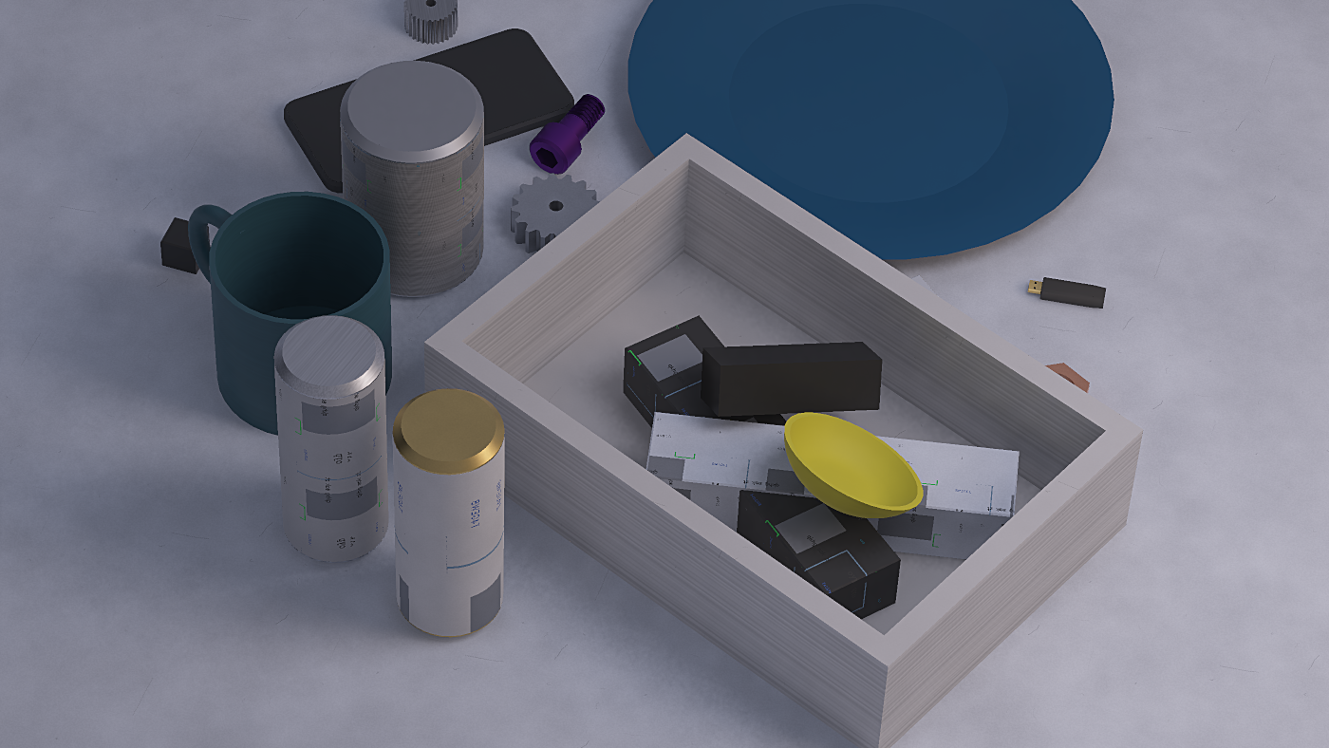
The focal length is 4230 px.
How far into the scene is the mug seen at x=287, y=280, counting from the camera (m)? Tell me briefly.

2.21 m or so.

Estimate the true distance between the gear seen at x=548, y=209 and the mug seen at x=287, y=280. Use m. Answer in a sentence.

They're about 0.15 m apart.

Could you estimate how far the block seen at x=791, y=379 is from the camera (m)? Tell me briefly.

Approximately 2.12 m.

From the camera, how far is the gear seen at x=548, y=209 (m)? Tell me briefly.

Close to 2.26 m.

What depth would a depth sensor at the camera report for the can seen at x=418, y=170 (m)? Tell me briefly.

About 2.16 m from the camera.

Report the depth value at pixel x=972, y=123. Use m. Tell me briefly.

Looks like 2.33 m.

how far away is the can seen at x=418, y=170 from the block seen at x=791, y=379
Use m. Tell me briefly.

roughly 0.22 m

